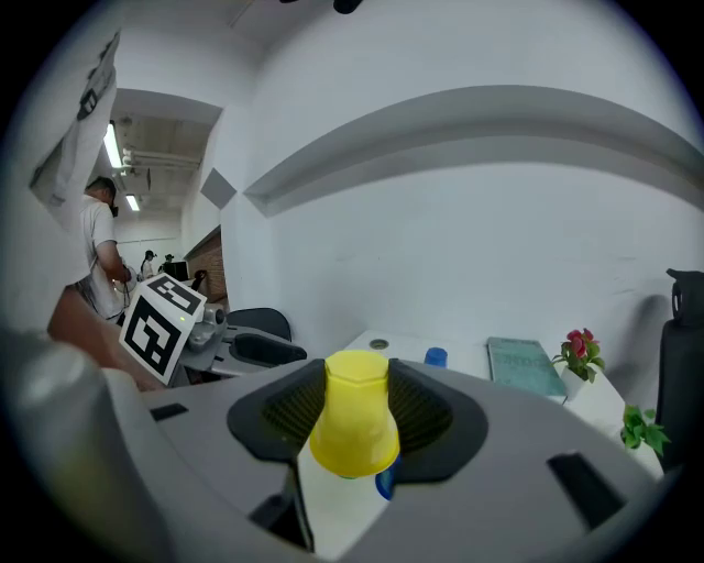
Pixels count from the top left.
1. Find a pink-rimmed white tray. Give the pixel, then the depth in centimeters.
pink-rimmed white tray not found
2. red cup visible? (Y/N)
N
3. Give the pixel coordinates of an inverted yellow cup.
(352, 424)
